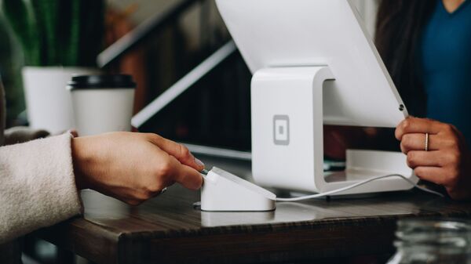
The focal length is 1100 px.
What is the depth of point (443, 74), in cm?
170.4
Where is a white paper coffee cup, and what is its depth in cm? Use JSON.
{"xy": [102, 103], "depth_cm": 152.1}
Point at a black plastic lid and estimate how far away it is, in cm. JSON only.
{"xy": [101, 81], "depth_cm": 152.1}
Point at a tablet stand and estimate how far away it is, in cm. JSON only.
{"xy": [304, 138], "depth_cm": 126.1}
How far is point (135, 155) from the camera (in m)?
1.142
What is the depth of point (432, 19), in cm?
170.9
